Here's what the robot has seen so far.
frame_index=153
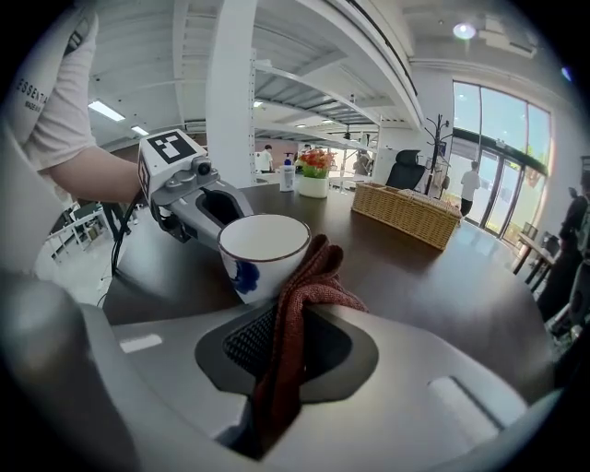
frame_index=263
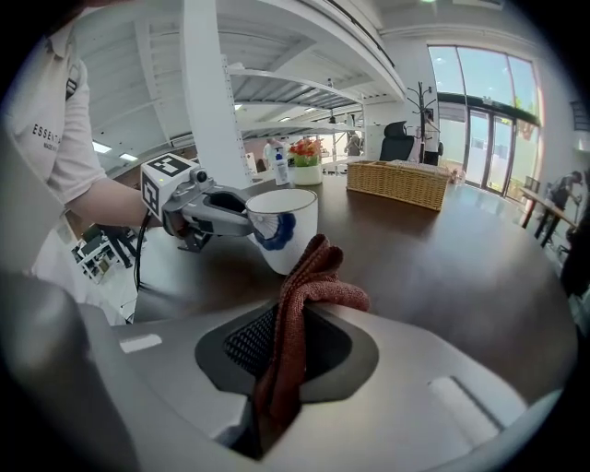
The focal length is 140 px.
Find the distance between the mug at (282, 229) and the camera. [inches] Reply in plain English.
About 5.4 inches.
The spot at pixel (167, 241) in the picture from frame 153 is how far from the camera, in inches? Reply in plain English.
Somewhere near 9.5 inches.
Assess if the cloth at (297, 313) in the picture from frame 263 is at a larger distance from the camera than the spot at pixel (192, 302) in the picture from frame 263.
No
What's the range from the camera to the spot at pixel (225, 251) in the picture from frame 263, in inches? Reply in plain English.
Roughly 9.9 inches from the viewpoint.
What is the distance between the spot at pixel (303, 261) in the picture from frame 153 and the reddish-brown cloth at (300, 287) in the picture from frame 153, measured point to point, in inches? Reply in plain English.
Looks like 0.8 inches.
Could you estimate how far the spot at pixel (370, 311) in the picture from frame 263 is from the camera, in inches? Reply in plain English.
4.9 inches, roughly.
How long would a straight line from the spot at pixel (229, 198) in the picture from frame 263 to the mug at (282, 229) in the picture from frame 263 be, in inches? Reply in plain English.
I'd say 4.9 inches.
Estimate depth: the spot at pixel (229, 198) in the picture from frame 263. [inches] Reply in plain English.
The spot at pixel (229, 198) in the picture from frame 263 sits about 8.1 inches away.
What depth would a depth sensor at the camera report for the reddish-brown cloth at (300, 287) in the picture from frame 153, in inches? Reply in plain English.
Close to 3.8 inches.
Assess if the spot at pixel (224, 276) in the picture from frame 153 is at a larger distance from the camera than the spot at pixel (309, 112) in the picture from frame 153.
No
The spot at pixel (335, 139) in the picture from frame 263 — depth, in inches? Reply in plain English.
The camera is 85.7 inches from the spot at pixel (335, 139) in the picture from frame 263.
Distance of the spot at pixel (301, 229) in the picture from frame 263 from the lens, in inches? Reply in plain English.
Estimated at 5.6 inches.
